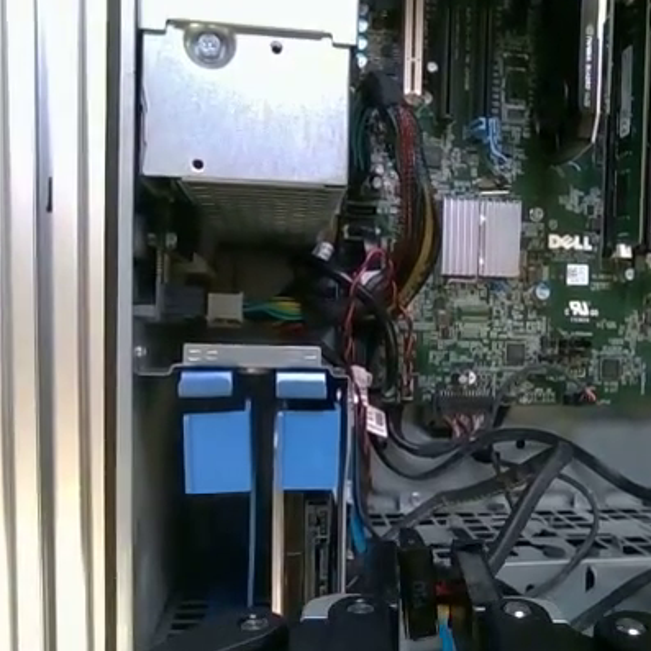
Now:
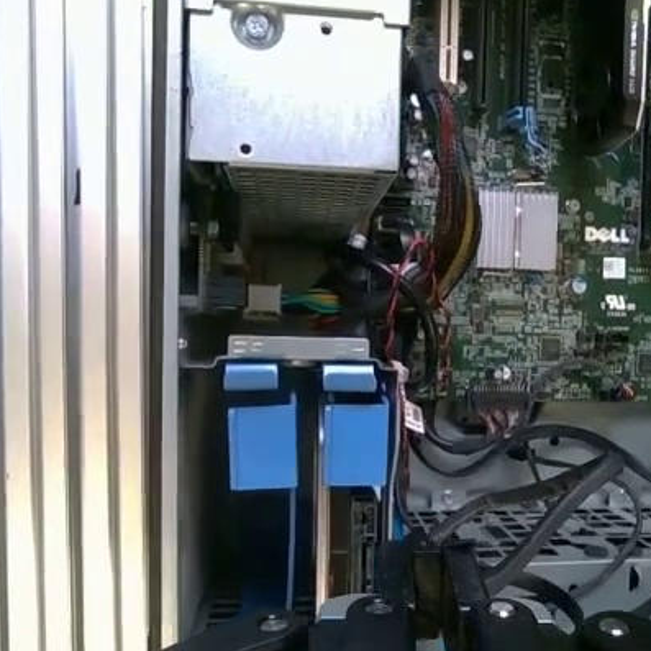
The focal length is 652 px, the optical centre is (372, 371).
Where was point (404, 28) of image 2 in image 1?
[351, 48]
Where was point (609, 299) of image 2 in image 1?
[572, 305]
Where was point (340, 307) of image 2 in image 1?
[303, 314]
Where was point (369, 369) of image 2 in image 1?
[321, 377]
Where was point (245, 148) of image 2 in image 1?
[197, 163]
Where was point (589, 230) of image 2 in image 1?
[553, 237]
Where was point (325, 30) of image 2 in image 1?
[275, 49]
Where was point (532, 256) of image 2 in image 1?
[496, 263]
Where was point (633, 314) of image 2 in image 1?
[596, 319]
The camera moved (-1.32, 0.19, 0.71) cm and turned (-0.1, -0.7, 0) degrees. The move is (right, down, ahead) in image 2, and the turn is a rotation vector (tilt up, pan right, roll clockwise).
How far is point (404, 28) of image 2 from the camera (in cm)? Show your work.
In image 1: (351, 48)
Lens distortion: small
Without the rotation = (351, 48) rotated by (0.1, 0.7, 0) degrees = (359, 47)
Disparity in x = 359 - 404 = -45 px
Pixels from centre = 359 - 372 = -13 px
Depth = (focal length * move right - pixels from centre * move ahead) / disparity = (652 * (-1.32) - (-13) * 0.71) / (-45) = (-860.64 - (-9.23)) / (-45) = -851.41 / (-45) = 18.9 cm
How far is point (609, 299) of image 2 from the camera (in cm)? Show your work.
In image 1: (572, 305)
Lens distortion: small
Without the rotation = (572, 305) rotated by (0.1, 0.7, 0) degrees = (581, 304)
Disparity in x = 581 - 609 = -28 px
Pixels from centre = 581 - 372 = 209 px
Depth = (focal length * move right - pixels from centre * move ahead) / disparity = (652 * (-1.32) - 209 * 0.71) / (-28) = (-860.64 - 148.39) / (-28) = -1009.03 / (-28) = 36.0 cm
